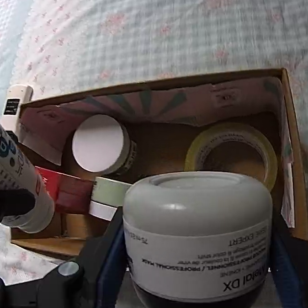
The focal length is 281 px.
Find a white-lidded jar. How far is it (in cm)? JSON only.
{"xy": [99, 144], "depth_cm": 31.0}
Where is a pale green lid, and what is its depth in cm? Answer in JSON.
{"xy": [109, 189], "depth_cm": 28.3}
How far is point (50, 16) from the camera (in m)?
0.46
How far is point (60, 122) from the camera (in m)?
0.35
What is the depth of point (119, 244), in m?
0.09
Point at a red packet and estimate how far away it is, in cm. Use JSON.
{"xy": [63, 189], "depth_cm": 26.4}
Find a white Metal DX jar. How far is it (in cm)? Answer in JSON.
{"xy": [200, 233], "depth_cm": 7.7}
